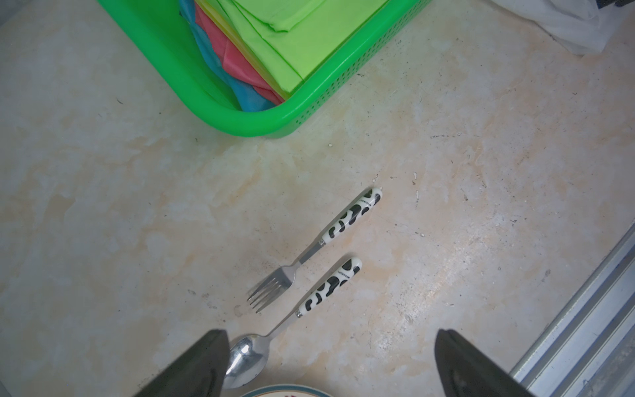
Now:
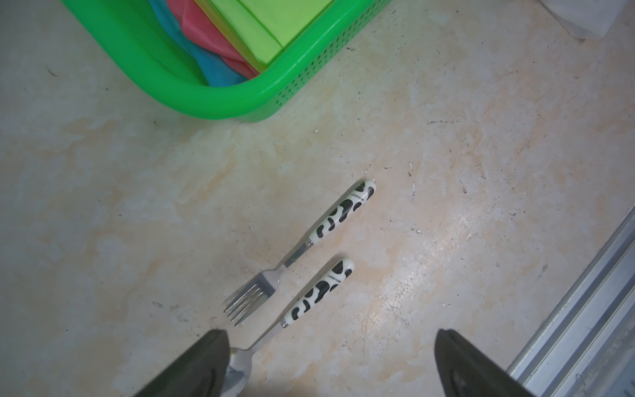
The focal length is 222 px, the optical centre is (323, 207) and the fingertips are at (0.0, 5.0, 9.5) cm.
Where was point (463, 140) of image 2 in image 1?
[464, 152]
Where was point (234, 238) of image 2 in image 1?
[257, 237]
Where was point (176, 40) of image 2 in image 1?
[216, 73]
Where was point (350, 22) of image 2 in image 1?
[359, 55]
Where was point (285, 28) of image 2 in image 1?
[305, 63]
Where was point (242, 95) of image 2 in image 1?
[269, 118]
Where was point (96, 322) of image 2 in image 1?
[142, 305]
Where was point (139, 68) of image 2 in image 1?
[194, 99]
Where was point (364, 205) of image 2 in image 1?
[372, 210]
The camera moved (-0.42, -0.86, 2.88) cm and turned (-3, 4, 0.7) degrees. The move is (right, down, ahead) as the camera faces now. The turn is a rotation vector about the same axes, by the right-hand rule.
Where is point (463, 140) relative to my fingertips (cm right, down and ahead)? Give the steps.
In image 1: (464, 152)
Lens distortion: small
Corrected for the turn = (464, 152) rotated by (3, -4, -0.7) degrees = (444, 140)
Shift in x = 444 - 463 = -19 px
Pixels from centre = 444 - 323 = 121 px
Depth = (focal length * move right - pixels from centre * move ahead) / shift = (222 * (-0.42) - 121 * 2.88) / (-19) = (-93.24 - 348.48) / (-19) = -441.72 / (-19) = 23.2 cm
Right of the camera: about 14.7 cm
Down from the camera: about -6.6 cm
From the fingertips = (right, down, depth) - fingertips = (14.7, -6.6, 23.2) - (0.0, 5.0, 9.5) = (14.7, -11.6, 13.7) cm
Between the fingers? no
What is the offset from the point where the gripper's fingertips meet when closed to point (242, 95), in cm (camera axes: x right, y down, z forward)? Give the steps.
In image 1: (269, 118)
Lens distortion: small
Corrected for the turn = (269, 118) rotated by (3, -4, -0.7) degrees = (250, 103)
Shift in x = 250 - 242 = 8 px, too small to triangulate
Depth by eye: about 12.9 cm
Right of the camera: about -4.7 cm
Down from the camera: about -6.1 cm
From the fingertips = (right, down, depth) - fingertips = (-4.7, -6.1, 12.9) - (0.0, 5.0, 9.5) = (-4.7, -11.1, 3.4) cm
Between the fingers? no
